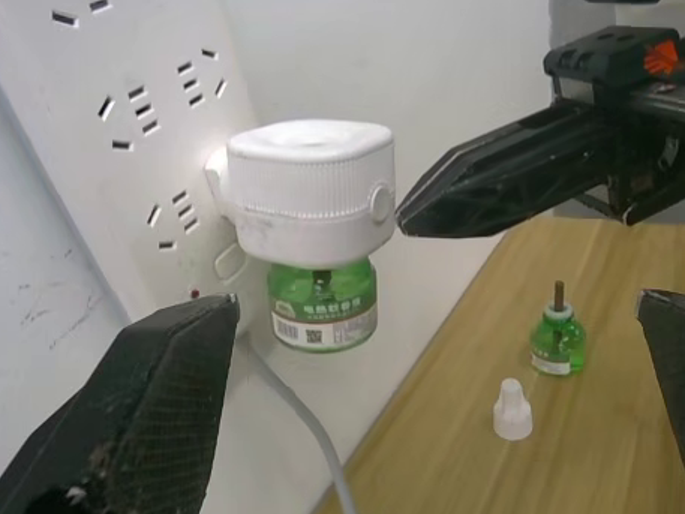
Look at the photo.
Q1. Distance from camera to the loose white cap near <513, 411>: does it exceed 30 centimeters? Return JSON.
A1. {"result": true}

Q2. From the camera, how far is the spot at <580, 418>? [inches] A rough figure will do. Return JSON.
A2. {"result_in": 16}

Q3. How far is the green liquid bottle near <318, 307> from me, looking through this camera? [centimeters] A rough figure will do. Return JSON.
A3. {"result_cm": 22}

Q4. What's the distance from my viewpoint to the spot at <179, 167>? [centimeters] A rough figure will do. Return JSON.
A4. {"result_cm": 22}

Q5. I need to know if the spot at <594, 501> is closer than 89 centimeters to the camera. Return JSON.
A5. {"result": true}

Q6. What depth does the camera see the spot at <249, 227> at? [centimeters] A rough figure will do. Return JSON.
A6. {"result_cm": 21}

